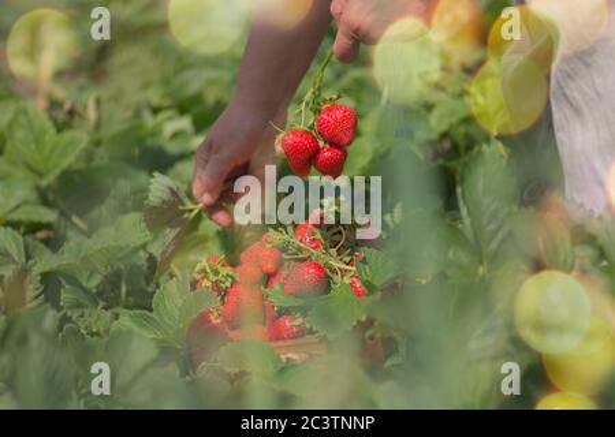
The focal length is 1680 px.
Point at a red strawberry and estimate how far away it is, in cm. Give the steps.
Pixel: (299, 150)
Opposite edges: (297, 130), (304, 176)
Span in the image = sqrt((304 - 297)^2 + (176 - 130)^2) = 47 px
Physical span: about 4.0 cm
Distance = focal length * physical span / span in the image = 1680 * 4.0 / 47 = 143.0 cm
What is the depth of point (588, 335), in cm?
79.2
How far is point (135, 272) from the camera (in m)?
1.488
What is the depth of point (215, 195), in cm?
155.1
